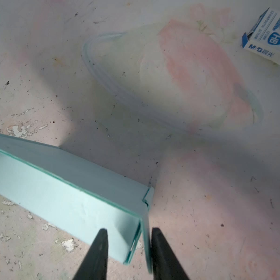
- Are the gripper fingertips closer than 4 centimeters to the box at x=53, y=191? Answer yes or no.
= No
